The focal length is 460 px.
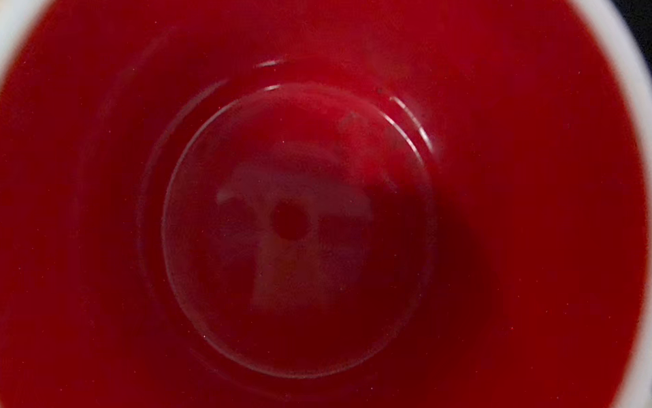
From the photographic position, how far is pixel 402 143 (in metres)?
0.124

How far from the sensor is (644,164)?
0.054 m

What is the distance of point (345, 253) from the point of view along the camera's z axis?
12.6 cm

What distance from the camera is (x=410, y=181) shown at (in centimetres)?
12.5

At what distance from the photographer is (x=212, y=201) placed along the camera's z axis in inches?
4.94

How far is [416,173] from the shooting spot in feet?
0.407

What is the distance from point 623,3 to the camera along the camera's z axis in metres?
0.098

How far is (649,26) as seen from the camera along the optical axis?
109mm
